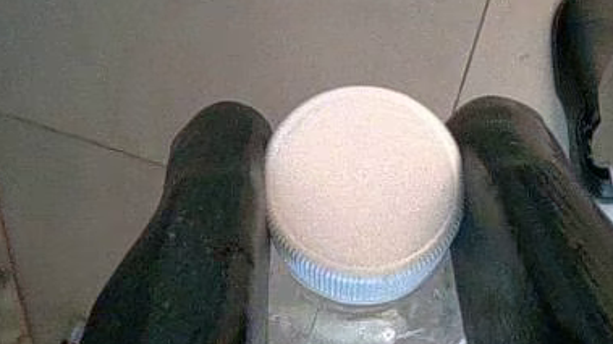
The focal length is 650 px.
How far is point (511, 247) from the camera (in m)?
0.070
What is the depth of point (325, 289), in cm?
8.8
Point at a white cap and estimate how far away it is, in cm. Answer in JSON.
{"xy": [363, 167], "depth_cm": 8.8}
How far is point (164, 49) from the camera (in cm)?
66.8
